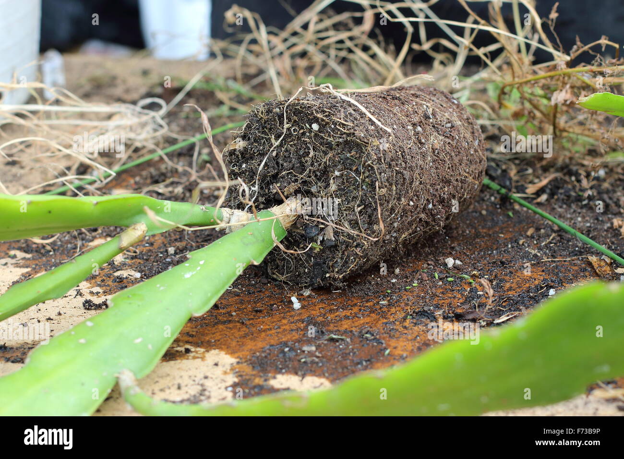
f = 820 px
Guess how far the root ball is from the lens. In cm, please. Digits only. 33.2
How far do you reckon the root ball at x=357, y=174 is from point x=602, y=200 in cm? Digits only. 16.0
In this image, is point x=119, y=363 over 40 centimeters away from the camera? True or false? False.
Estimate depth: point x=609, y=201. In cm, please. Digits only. 42.0
